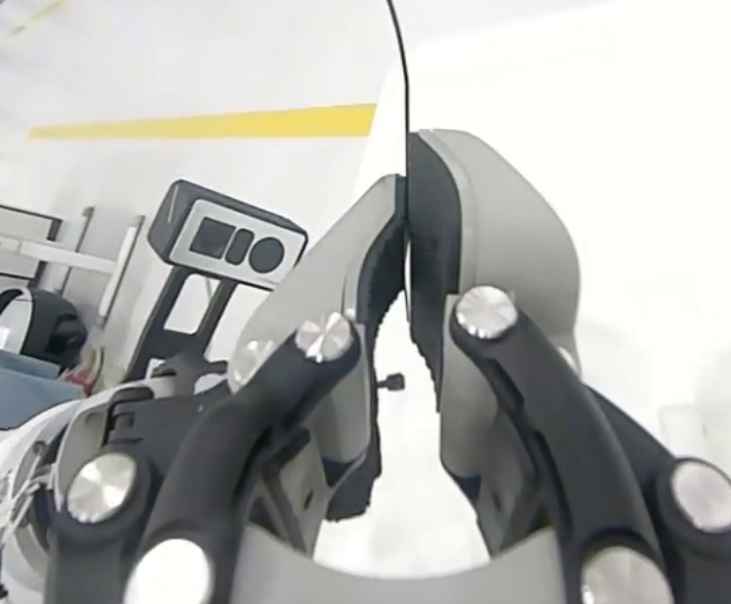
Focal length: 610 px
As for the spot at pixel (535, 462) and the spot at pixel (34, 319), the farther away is the spot at pixel (34, 319).
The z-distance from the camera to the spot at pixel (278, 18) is 2.19 metres.
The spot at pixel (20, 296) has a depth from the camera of 2.72 metres.
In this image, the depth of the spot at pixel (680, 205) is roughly 0.32 metres.
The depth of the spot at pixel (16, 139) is 4.64 metres.
